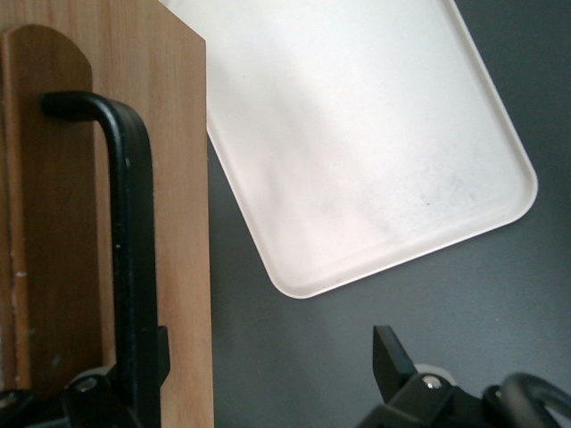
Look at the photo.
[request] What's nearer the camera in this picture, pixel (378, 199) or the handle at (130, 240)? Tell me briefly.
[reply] Going with the handle at (130, 240).
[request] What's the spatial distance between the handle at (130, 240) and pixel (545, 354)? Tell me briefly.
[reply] That's roughly 384 mm.
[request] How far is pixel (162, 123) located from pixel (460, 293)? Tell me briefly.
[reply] About 311 mm.
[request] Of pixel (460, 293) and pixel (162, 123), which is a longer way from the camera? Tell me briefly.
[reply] Probably pixel (460, 293).
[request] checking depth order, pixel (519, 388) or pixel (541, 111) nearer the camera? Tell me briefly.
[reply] Pixel (519, 388) is closer to the camera.
